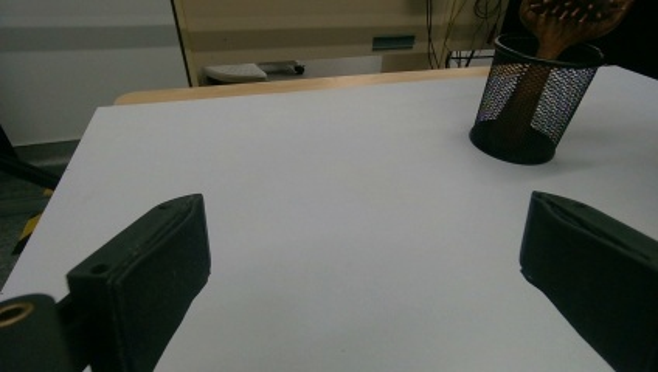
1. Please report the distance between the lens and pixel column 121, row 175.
281 millimeters
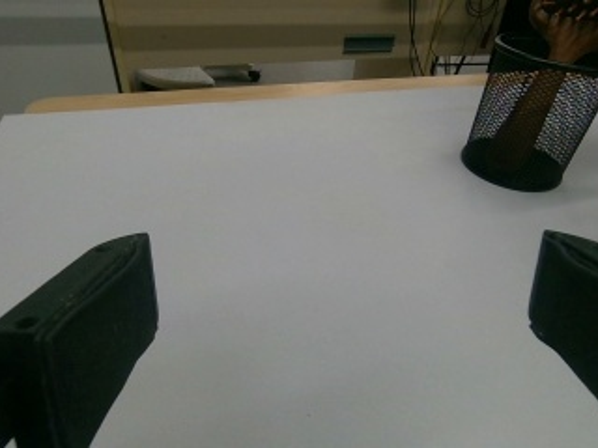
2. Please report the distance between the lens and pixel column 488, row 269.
246 millimeters
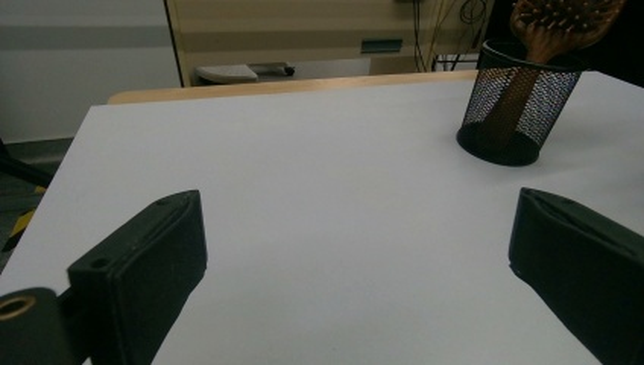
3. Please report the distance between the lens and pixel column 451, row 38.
1635 millimeters
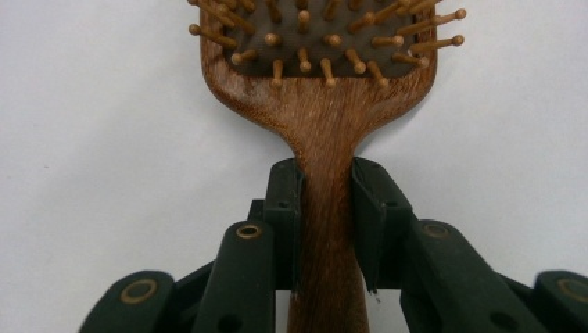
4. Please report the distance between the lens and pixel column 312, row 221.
83 millimeters
